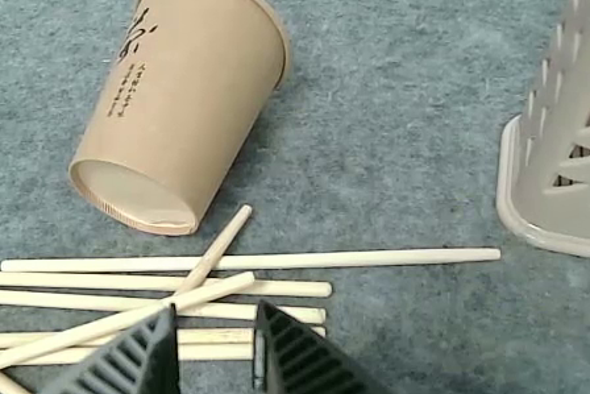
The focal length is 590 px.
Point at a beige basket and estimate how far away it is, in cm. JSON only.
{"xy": [580, 186], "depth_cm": 18.7}
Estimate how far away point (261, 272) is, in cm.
22.0
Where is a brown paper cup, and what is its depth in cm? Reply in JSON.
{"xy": [196, 67], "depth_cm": 20.9}
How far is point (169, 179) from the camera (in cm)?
20.1
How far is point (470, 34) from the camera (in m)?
0.280
